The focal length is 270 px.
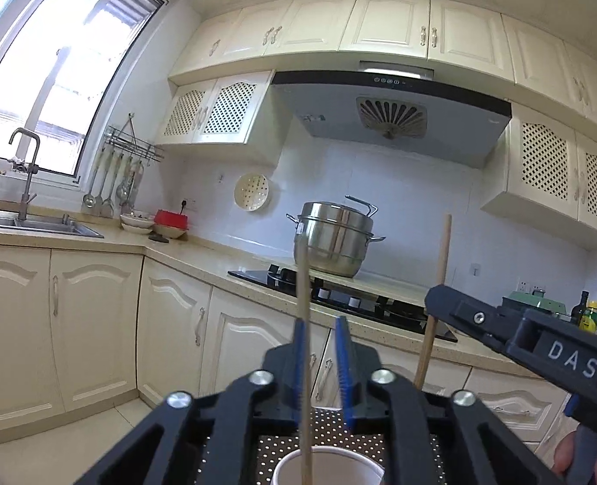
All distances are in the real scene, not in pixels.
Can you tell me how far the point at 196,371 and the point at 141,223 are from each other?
88.4 cm

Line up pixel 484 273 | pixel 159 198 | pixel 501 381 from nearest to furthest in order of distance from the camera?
pixel 501 381
pixel 484 273
pixel 159 198

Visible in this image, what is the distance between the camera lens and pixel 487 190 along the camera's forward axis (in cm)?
95.0

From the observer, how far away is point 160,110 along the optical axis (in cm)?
139.2

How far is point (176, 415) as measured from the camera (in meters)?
0.056

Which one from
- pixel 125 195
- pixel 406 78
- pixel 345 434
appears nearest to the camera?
pixel 345 434

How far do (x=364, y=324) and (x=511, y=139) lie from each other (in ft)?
2.973

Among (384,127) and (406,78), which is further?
(384,127)

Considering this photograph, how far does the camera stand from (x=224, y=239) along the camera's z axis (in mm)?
1533

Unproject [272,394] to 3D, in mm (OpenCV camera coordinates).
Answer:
(-9, 46, 72)

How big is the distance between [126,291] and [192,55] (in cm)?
141.4

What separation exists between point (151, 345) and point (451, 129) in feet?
4.968

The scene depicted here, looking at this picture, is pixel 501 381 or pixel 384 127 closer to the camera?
pixel 501 381

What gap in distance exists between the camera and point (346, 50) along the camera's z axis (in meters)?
0.901

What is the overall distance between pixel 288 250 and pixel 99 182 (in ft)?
3.775

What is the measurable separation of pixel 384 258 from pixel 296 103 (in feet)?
2.661

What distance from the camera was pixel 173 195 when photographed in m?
1.689

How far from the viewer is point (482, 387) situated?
1.668ft

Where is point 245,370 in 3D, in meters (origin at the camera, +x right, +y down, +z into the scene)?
(-0.175, 0.402, 0.770)

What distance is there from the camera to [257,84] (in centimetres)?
118.6

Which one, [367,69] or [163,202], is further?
[163,202]

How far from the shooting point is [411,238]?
1.156m

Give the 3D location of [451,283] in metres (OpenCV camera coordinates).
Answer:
(0.699, 0.181, 1.065)
